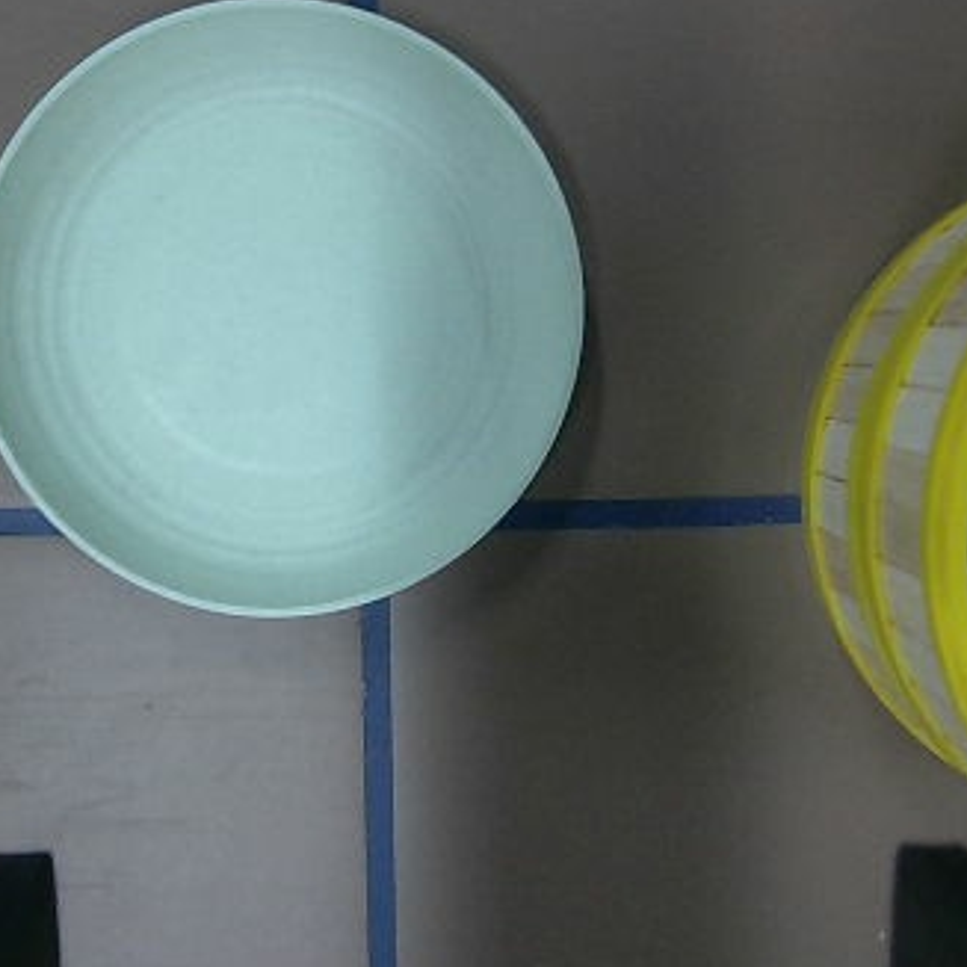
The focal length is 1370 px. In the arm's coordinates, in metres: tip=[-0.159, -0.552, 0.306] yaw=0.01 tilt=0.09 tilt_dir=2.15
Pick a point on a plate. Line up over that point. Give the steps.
Plate: pixel (276, 264)
Spot straight below the gripper: (439, 534)
Error right in the image ≈ -0.055 m
Error up in the image ≈ 0.090 m
Image right, in the arm's axes = (cos(yaw), sin(yaw)) = (cos(0.01), sin(0.01)) = (1.000, 0.010)
Image up, in the arm's axes = (-sin(yaw), cos(yaw)) = (-0.010, 1.000)
Move = error right × image right + error up × image up = -0.055 × (1.000, 0.010) + 0.090 × (-0.010, 1.000) = (-0.056, 0.089) m
New position = tip + move = (-0.159, -0.552) + (-0.056, 0.089) = (-0.215, -0.463) m
Length of the move = √((-0.056)² + 0.089²) = 0.105 m
Lined up before moving (within 0.02 m)? 0.105 ≥ 0.02, so no
